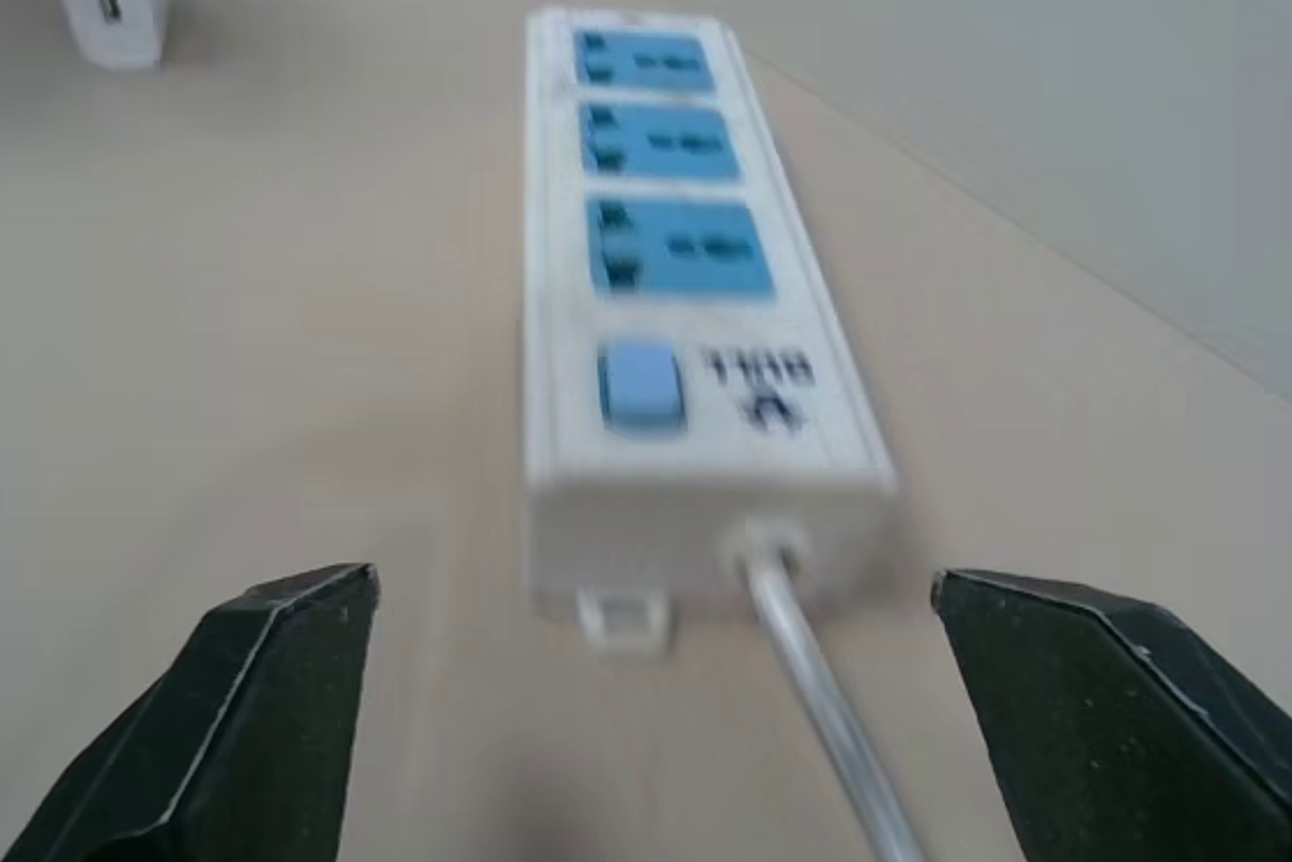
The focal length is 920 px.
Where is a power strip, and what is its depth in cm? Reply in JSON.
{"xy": [702, 429], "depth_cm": 14.7}
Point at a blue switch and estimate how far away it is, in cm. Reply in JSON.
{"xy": [635, 367], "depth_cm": 15.1}
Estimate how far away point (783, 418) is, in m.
0.150
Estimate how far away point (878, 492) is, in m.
0.145
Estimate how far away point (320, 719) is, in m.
0.082
